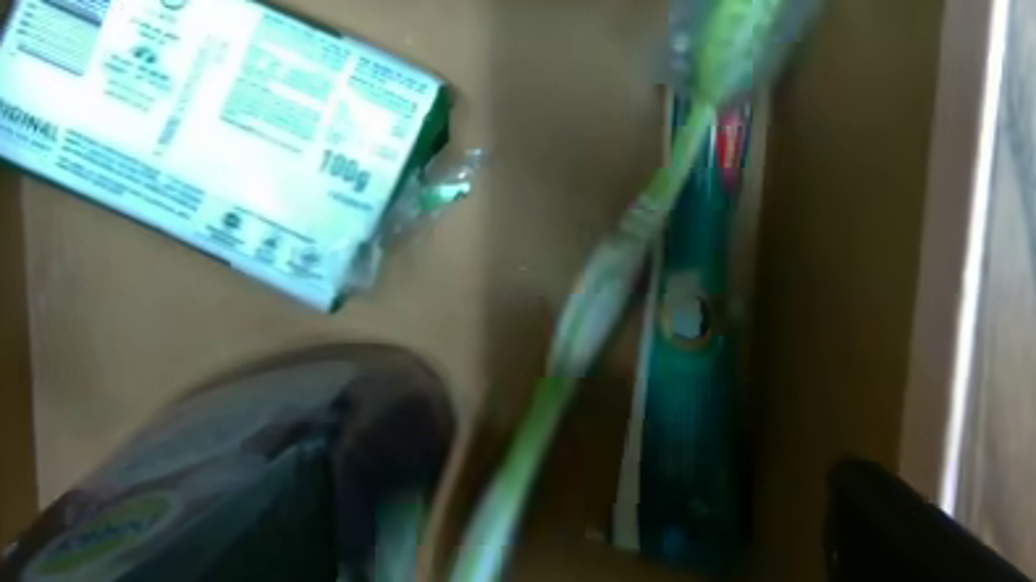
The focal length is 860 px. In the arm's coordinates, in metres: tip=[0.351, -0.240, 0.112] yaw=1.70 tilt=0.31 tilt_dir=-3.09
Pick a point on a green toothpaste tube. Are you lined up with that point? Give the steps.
Green toothpaste tube: at (696, 373)
Going straight down, the gripper lands at: (574, 243)
Gap right in the picture ≈ 0.029 m
Gap up in the picture ≈ -0.026 m
Picture right, in the arm's axes = (cos(yaw), sin(yaw)) = (cos(1.70), sin(1.70)) = (-0.129, 0.992)
Picture up, in the arm's axes = (-sin(yaw), cos(yaw)) = (-0.992, -0.129)
Move = gap right · picture right + gap up · picture up = 0.029 · (-0.129, 0.992) + (-0.026) · (-0.992, -0.129) = (0.022, 0.032) m
Target = tip + move = (0.351, -0.240) + (0.022, 0.032) = (0.373, -0.208) m
Distance to move = √(0.022² + 0.032²) = 0.039 m
Lined up (within 0.02 m)? 0.039 ≥ 0.02, so no
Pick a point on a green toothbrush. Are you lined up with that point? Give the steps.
Green toothbrush: at (625, 255)
Going straight down, the gripper lands at: (574, 243)
Gap right in the picture ≈ 0.012 m
Gap up in the picture ≈ -0.001 m
Picture right, in the arm's axes = (cos(yaw), sin(yaw)) = (cos(1.70), sin(1.70)) = (-0.129, 0.992)
Picture up, in the arm's axes = (-sin(yaw), cos(yaw)) = (-0.992, -0.129)
Move = gap right · picture right + gap up · picture up = 0.012 · (-0.129, 0.992) + (-0.001) · (-0.992, -0.129) = (-0.001, 0.012) m
Target = tip + move = (0.351, -0.240) + (-0.001, 0.012) = (0.350, -0.228) m
Distance to move = √((-0.001)² + 0.012²) = 0.012 m
Lined up (within 0.02 m)? 0.012 < 0.02, so yes
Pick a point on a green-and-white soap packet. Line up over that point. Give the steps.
Green-and-white soap packet: at (198, 100)
Going straight down, the gripper lands at: (574, 243)
Gap right in the picture ≈ -0.078 m
Gap up in the picture ≈ 0.036 m
Picture right, in the arm's axes = (cos(yaw), sin(yaw)) = (cos(1.70), sin(1.70)) = (-0.129, 0.992)
Picture up, in the arm's axes = (-sin(yaw), cos(yaw)) = (-0.992, -0.129)
Move = gap right · picture right + gap up · picture up = -0.078 · (-0.129, 0.992) + 0.036 · (-0.992, -0.129) = (-0.026, -0.082) m
Target = tip + move = (0.351, -0.240) + (-0.026, -0.082) = (0.325, -0.322) m
Distance to move = √((-0.026)² + (-0.082)²) = 0.086 m
Lined up already (within 0.02 m)? 0.086 ≥ 0.02, so no
